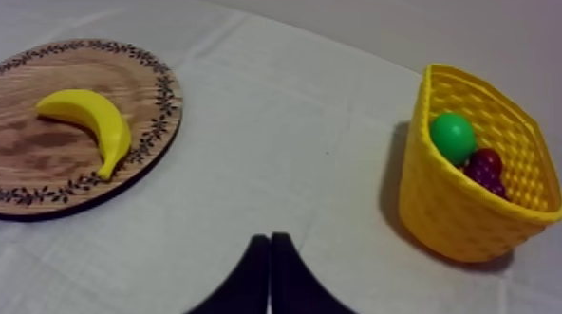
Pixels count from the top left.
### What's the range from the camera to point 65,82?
0.395 metres

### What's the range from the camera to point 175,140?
0.366 metres

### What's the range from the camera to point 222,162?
0.360 metres

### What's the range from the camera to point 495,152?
0.400 metres

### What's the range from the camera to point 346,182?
0.377 metres

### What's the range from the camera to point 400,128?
0.467 metres

